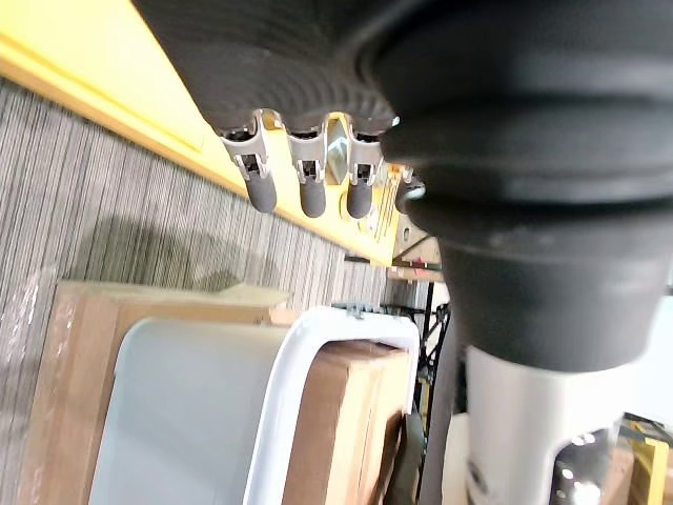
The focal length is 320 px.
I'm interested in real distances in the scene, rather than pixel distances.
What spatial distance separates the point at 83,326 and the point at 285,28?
52.8 centimetres

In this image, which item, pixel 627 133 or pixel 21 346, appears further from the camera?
pixel 21 346

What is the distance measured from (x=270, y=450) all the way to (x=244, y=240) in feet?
2.224

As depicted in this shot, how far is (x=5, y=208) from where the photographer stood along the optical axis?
441 mm

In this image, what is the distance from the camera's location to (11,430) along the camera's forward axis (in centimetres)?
45.9

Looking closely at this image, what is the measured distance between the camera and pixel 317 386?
0.963ft

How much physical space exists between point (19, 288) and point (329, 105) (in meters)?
0.611

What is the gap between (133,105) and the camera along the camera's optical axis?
0.382 m

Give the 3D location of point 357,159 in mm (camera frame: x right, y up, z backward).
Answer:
(5, 49, -148)

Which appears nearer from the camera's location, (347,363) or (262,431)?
(262,431)

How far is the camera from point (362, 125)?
122 mm

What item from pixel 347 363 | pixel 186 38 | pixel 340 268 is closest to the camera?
pixel 186 38

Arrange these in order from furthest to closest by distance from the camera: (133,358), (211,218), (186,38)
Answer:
(211,218) → (133,358) → (186,38)

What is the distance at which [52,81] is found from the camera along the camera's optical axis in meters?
0.319

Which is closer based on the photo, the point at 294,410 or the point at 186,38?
the point at 186,38

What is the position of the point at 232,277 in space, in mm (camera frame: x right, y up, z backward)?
(-294, -34, -831)

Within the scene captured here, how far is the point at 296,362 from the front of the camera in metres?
0.254

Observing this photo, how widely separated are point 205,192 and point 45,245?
1.013 ft

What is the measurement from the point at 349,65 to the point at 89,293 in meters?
0.535

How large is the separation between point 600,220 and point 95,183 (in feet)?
2.239

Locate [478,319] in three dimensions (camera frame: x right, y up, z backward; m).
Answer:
(0.025, -0.010, -0.061)

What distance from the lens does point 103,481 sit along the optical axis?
36.4 cm

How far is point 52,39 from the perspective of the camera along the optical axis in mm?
305
